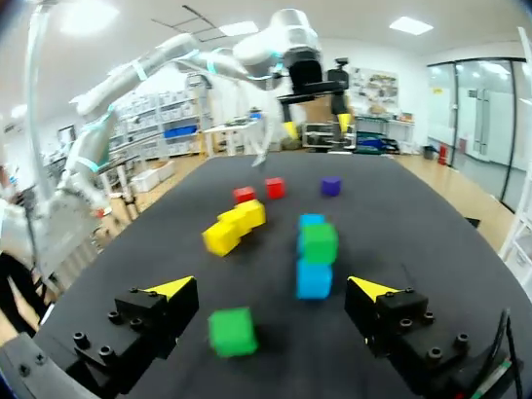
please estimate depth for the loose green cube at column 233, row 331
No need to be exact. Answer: 13 centimeters.
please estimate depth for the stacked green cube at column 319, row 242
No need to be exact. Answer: 18 centimeters.
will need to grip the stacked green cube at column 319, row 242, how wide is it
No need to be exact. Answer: 3 centimeters.
